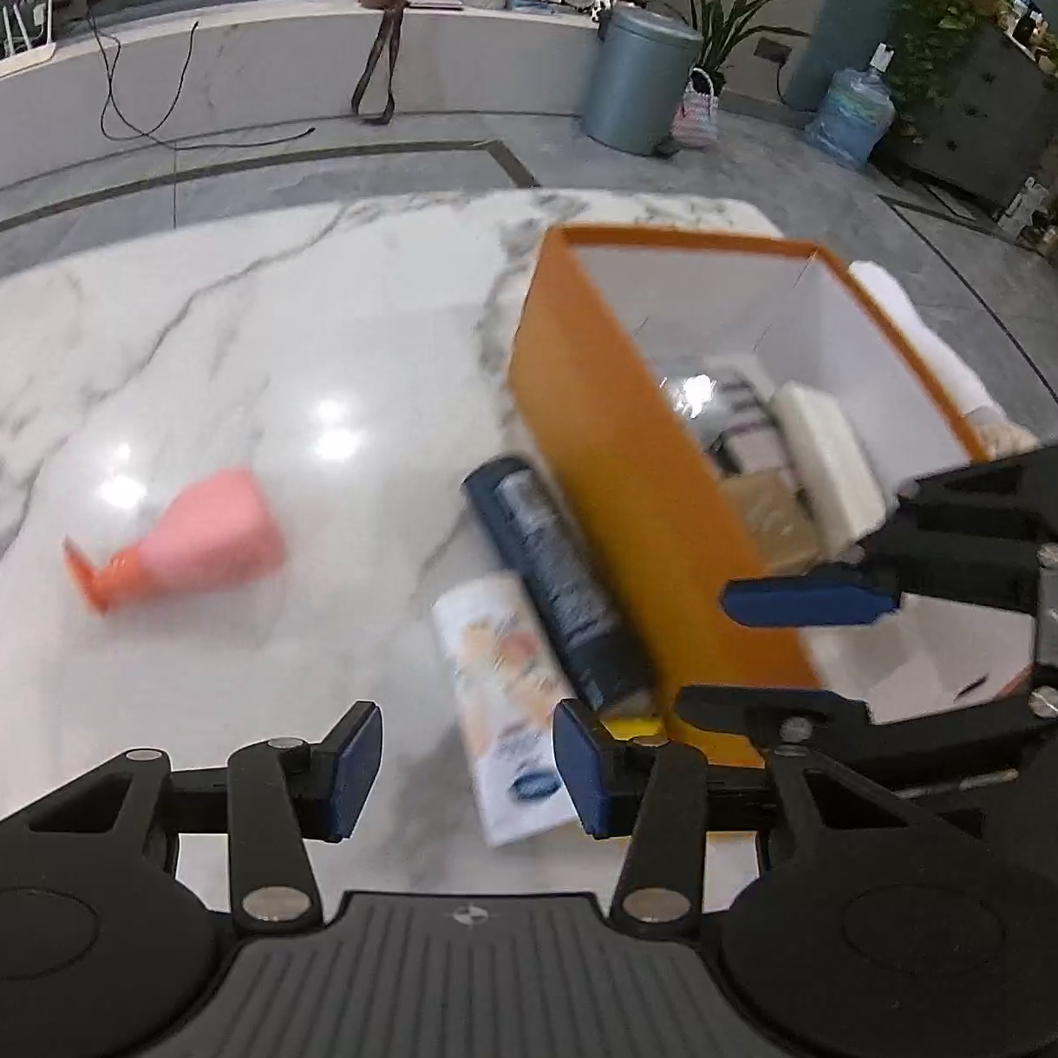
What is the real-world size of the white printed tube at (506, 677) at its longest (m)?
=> 0.115 m or so.
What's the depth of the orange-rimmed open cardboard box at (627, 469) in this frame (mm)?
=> Estimated at 285 mm.
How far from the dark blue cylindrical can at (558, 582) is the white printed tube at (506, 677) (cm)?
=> It comes to 5.4 cm.
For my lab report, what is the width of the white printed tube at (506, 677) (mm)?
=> Somewhere near 50 mm.
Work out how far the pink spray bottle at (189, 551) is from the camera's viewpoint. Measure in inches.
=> That's 10.6 in.
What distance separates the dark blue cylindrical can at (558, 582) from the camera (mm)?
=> It's 298 mm away.
